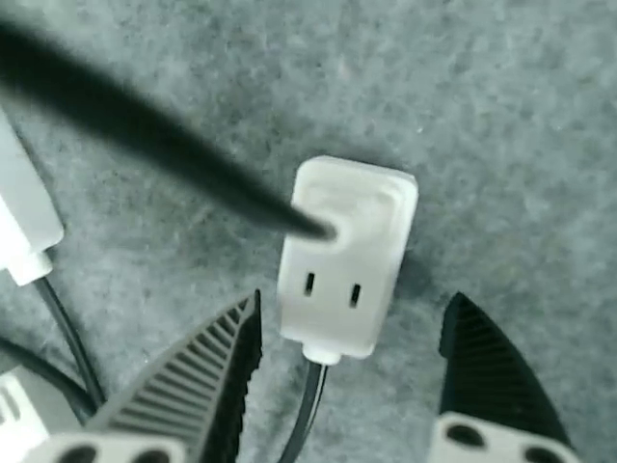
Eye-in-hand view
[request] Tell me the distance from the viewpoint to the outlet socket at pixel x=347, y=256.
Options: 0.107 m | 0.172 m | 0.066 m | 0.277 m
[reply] 0.107 m
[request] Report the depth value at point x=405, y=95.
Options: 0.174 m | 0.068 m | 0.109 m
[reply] 0.109 m
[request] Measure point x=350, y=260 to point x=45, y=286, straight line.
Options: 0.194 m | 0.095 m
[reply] 0.095 m
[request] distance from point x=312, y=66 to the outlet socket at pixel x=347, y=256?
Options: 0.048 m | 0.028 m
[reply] 0.048 m
